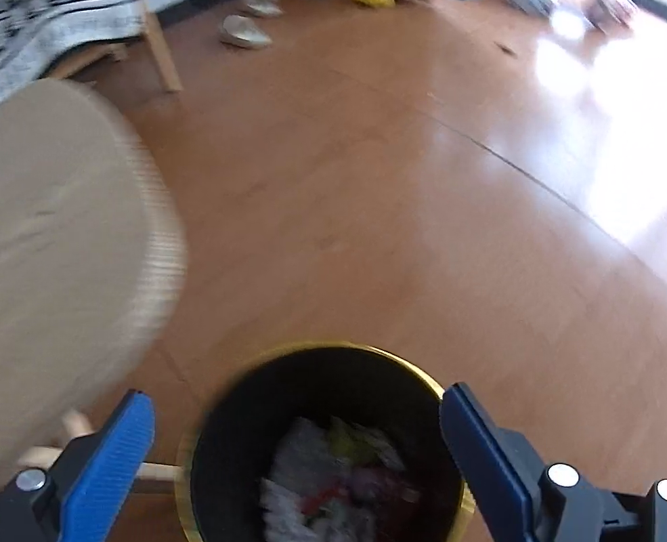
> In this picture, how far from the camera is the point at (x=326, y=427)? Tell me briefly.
Approximately 498 mm.
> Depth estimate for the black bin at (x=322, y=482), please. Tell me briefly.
463 mm, roughly.
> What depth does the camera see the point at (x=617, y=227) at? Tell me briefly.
Roughly 734 mm from the viewpoint.
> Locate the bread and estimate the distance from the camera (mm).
I can't find the bread in this picture.
